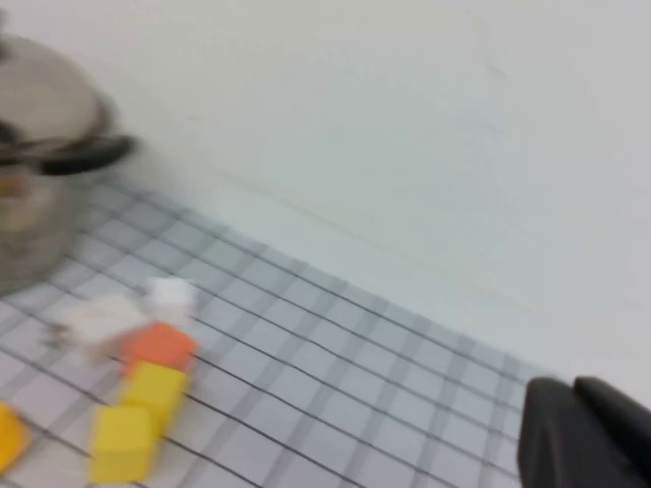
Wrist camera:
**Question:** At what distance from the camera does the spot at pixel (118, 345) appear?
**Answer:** 46.2 cm

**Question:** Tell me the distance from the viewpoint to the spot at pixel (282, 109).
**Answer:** 56.3 cm

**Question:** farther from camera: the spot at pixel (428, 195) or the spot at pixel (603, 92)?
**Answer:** The spot at pixel (428, 195)

